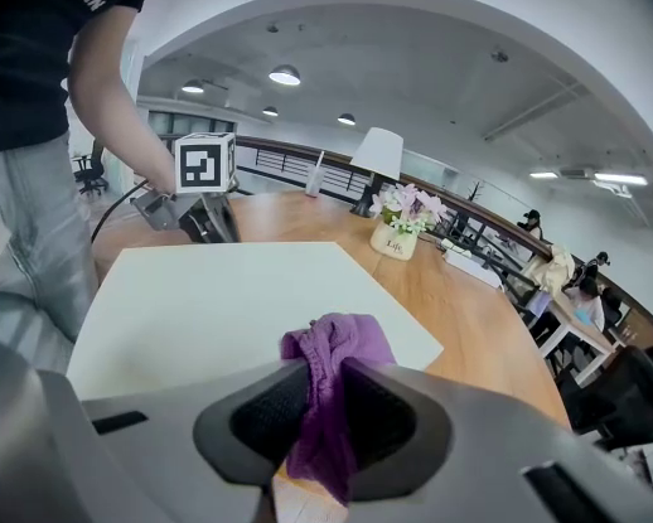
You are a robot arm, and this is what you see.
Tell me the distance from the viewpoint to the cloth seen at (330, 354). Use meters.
0.10
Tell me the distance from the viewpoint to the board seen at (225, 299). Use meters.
0.17
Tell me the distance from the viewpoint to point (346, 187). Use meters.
5.94
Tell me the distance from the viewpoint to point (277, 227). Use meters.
0.49
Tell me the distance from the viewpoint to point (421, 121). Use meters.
4.11
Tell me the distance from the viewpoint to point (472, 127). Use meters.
3.60
